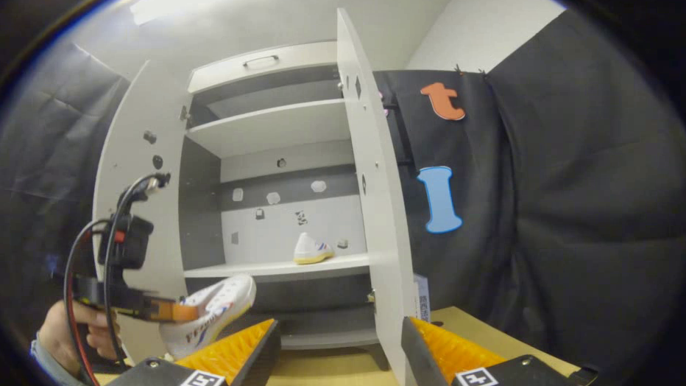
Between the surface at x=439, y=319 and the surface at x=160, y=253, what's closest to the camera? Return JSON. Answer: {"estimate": "surface at x=160, y=253"}
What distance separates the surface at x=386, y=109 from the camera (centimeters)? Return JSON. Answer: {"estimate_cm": 104.1}
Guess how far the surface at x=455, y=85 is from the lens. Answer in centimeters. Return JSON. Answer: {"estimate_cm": 106.0}
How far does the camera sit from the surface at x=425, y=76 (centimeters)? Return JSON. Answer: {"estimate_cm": 109.2}
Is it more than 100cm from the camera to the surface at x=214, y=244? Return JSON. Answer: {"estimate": false}
